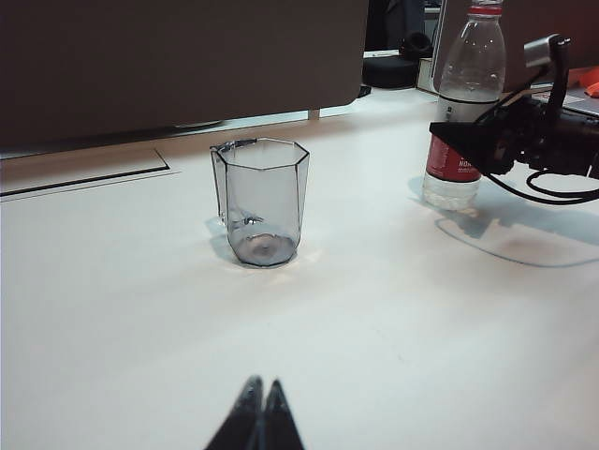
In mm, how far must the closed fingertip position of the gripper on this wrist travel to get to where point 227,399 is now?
200

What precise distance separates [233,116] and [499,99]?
45.1cm

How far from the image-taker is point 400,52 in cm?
115.3

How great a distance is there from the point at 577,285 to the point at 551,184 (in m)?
0.248

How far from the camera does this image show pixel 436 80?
0.955 meters

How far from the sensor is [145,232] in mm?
453

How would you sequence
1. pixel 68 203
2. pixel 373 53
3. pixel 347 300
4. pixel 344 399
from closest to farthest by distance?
pixel 344 399, pixel 347 300, pixel 68 203, pixel 373 53

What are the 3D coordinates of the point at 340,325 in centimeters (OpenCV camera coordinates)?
(2.6, 7.9, 33.7)

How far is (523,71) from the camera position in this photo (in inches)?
41.05

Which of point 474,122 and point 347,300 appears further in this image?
point 474,122

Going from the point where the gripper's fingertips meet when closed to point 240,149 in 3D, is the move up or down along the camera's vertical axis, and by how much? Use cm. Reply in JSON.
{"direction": "up", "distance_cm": 11.1}

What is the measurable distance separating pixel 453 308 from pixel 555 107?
0.743ft

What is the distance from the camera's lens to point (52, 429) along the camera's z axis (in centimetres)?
25.5

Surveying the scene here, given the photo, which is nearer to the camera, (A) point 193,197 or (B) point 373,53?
(A) point 193,197

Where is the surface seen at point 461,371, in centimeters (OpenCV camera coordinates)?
(10.9, 10.2, 30.1)

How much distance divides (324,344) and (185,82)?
525 mm

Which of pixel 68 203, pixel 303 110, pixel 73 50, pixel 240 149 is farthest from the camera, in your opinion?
pixel 303 110

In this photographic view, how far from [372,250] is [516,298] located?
13.7 cm

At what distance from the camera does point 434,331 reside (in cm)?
33.6

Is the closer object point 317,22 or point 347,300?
point 347,300

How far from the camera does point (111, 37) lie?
1.976 ft

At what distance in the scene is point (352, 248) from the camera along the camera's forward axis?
437mm

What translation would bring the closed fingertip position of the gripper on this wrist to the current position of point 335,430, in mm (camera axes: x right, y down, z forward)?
(26, 86, 164)

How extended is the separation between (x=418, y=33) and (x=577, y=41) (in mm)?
391

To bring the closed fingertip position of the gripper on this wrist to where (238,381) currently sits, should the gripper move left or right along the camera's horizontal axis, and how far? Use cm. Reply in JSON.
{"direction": "left", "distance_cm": 3.8}

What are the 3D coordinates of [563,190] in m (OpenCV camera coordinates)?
(0.345, -0.048, 0.575)

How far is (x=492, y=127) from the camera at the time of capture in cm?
43.9
